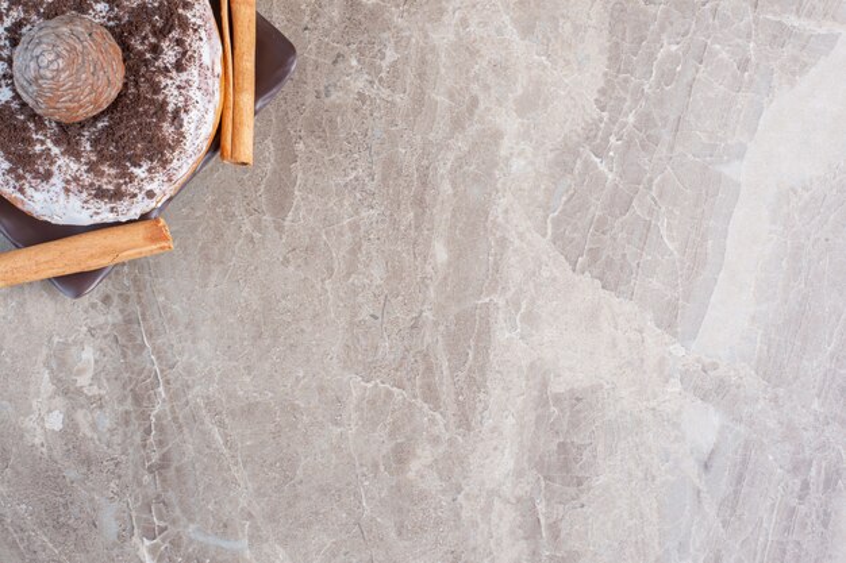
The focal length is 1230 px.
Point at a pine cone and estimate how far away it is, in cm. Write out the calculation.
Location: (68, 69)
Opposite edges: (12, 66), (123, 70)
Apparent size = √((123 - 12)² + (70 - 66)²) = 111 px
Physical size ≈ 4.2 cm
Depth = focal length × physical size / apparent size = 1230 × 4.2 / 111 = 46.5 cm
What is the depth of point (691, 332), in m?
0.61
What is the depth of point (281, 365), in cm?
58.8
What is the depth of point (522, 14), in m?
0.59
